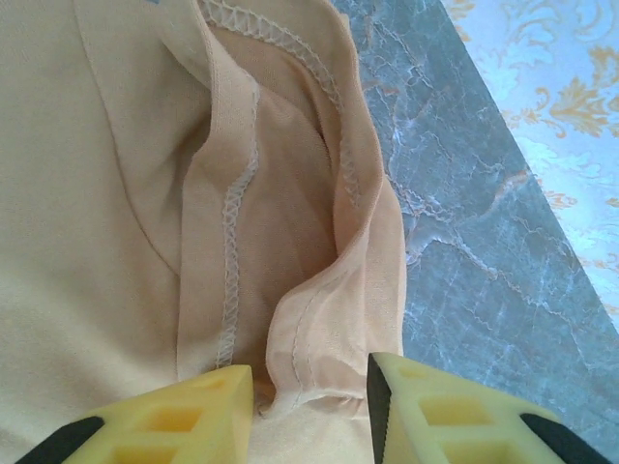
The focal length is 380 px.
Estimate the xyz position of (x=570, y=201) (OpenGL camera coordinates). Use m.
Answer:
(0.158, 0.019, -0.224)

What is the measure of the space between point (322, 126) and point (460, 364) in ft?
0.471

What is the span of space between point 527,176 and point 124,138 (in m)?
0.194

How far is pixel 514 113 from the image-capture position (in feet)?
0.613

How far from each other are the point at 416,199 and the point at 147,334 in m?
0.112

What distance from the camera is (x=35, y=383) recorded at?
9.3 cm

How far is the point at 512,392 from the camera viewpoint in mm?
221

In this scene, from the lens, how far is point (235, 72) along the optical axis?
97mm

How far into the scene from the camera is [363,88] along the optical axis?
5.29 inches

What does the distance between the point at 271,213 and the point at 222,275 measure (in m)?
0.023

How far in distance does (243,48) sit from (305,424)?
4.67 inches

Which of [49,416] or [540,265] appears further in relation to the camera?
[540,265]

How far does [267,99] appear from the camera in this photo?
0.106 metres

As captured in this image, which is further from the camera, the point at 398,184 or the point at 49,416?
the point at 398,184

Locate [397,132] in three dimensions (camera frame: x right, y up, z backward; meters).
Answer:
(0.036, 0.039, -0.146)

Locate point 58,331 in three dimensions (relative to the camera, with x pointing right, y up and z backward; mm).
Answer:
(-61, -25, -94)

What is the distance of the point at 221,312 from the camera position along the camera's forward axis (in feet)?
0.358

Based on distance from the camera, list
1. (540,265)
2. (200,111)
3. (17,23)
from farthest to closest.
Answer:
1. (540,265)
2. (200,111)
3. (17,23)

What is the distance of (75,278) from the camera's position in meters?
0.095

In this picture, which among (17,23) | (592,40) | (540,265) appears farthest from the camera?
(540,265)

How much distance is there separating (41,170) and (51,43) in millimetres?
29

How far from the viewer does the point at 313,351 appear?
10.9cm

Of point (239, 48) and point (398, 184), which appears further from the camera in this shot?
point (398, 184)
